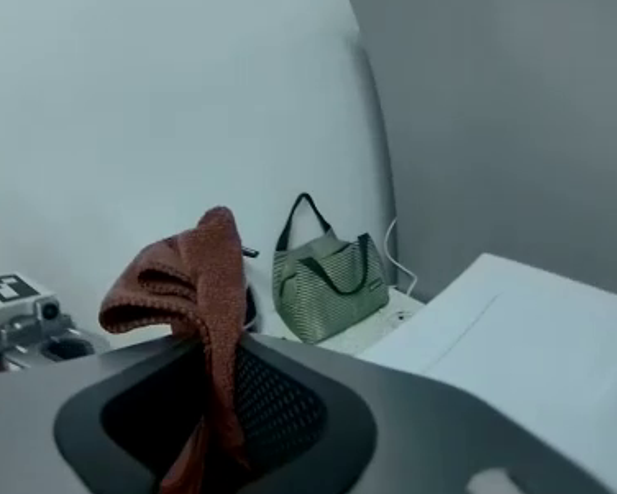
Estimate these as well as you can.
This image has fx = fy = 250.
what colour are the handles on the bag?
The bag's handles are black.
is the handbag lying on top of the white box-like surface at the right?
No, the bag is standing further back, to the left of that white surface.
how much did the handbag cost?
can't tell from the photo
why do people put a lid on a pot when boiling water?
to trap heat so it boils faster
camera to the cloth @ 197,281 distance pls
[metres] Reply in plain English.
That's 0.095 m.
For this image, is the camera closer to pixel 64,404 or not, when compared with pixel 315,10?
Yes.
